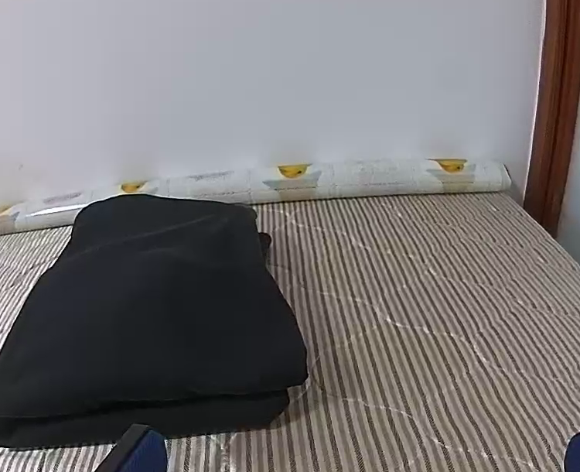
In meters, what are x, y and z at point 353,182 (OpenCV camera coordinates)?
(0.091, -0.078, 0.697)

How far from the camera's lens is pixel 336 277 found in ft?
1.74

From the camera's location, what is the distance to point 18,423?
315mm

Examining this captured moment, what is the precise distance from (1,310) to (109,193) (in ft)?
0.82

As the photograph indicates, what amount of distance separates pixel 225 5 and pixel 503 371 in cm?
58.5

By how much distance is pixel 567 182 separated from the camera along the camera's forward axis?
70.4cm

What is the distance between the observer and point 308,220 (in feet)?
2.15

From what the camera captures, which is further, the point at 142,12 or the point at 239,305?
the point at 142,12

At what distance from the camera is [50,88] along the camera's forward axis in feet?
2.13

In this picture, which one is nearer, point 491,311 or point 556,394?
point 556,394

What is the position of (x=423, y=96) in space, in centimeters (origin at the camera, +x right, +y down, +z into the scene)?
(19.8, -21.8, 69.5)

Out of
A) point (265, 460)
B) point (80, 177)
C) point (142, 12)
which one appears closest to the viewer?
point (265, 460)

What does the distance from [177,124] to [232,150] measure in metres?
0.09

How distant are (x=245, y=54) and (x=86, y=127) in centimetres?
26.5

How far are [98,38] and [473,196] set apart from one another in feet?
2.04

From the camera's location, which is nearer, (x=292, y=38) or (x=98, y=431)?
(x=98, y=431)

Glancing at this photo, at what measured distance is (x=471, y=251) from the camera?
22.13 inches

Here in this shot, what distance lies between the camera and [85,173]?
0.71 metres

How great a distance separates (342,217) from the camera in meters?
0.66

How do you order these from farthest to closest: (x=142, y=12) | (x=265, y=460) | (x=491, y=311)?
(x=142, y=12) > (x=491, y=311) > (x=265, y=460)

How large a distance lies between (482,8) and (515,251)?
38.3 cm

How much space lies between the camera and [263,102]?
689 millimetres

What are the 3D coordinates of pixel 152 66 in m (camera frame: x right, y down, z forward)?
(-0.206, -0.250, 0.653)
